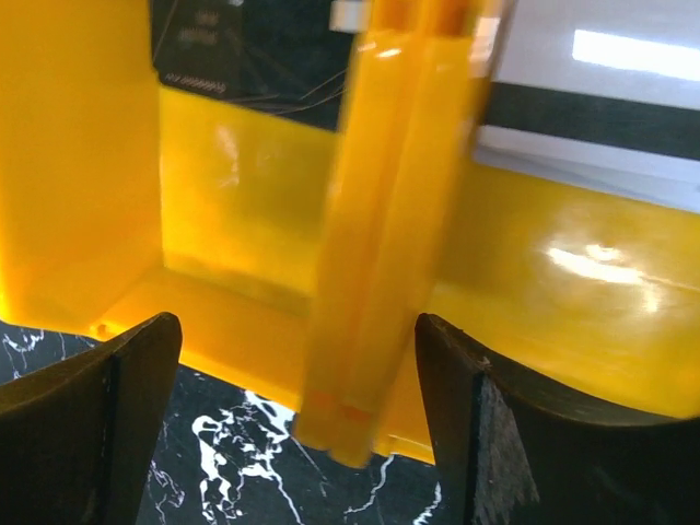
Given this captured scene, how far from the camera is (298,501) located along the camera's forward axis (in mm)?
262

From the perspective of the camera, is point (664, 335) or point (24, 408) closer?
point (24, 408)

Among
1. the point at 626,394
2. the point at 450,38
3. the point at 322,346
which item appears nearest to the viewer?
the point at 450,38

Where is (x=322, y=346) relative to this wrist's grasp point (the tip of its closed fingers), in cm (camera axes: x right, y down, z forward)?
(1.1, 0.2, -3.0)

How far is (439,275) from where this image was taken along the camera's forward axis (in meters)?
0.177

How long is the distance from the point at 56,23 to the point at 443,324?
5.49 inches

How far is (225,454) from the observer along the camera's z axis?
265mm

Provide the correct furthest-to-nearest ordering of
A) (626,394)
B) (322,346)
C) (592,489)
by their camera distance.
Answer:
(626,394), (322,346), (592,489)

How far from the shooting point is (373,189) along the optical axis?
0.097 metres

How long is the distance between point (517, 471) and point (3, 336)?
328 mm

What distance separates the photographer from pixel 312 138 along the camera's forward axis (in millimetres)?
168

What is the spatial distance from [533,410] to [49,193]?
0.491ft

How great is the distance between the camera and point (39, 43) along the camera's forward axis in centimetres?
12.7

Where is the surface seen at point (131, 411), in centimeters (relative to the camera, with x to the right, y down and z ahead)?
(-5.1, 3.5, 10.6)

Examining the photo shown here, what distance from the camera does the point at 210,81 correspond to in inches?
6.66

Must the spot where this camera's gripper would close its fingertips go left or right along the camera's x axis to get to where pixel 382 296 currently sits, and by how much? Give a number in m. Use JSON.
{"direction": "right", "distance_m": 0.025}

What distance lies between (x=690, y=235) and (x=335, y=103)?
11.6 cm

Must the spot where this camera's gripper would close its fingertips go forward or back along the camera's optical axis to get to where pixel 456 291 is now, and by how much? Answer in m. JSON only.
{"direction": "forward", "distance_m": 0.030}

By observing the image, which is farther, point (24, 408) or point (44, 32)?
point (44, 32)

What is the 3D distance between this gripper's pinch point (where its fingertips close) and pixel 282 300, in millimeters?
54

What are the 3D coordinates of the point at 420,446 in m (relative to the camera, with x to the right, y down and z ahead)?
(0.023, 0.061, 0.157)

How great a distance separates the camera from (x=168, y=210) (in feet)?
0.655

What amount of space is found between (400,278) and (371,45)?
0.155ft

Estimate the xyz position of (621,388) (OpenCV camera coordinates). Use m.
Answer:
(0.096, 0.045, 0.173)

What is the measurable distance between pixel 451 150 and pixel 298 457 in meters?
0.205

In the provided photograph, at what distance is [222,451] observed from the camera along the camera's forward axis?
26.5cm

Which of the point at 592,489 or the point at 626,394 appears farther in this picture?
the point at 626,394
